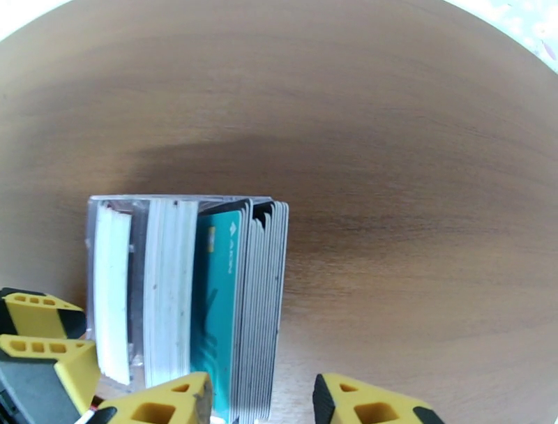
Query: hey which is further back, point (473, 69) or point (234, 289)
Tell me briefly.
Result: Point (473, 69) is the more distant one.
Query: How far does the camera sit from point (473, 353)? Tell me briefly.
Result: 18.2 cm, roughly.
Query: Give the depth of point (363, 388) relative to the camera. Tell me briefly.
Result: About 7.3 cm from the camera.
